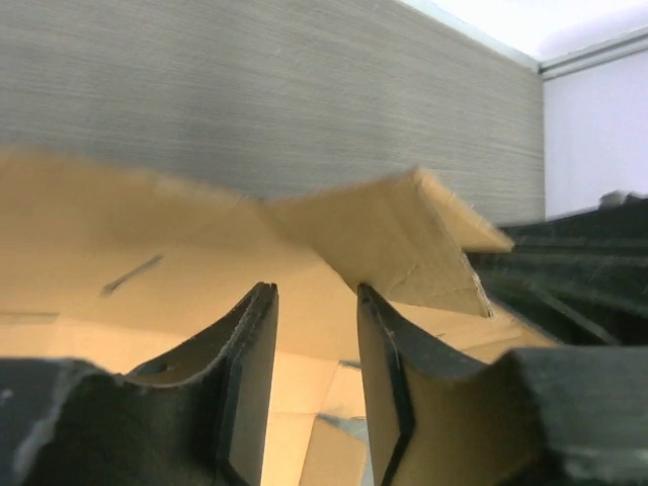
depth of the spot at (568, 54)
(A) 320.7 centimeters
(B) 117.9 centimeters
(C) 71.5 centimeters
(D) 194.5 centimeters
(C)
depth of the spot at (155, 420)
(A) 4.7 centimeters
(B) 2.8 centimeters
(A)
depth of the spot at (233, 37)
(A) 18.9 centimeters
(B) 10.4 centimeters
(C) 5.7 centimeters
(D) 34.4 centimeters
(D)
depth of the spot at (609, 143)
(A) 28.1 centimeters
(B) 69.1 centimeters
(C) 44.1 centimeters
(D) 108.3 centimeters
(B)
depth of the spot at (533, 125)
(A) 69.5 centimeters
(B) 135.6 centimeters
(A)
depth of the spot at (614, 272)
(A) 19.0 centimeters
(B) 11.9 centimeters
(B)
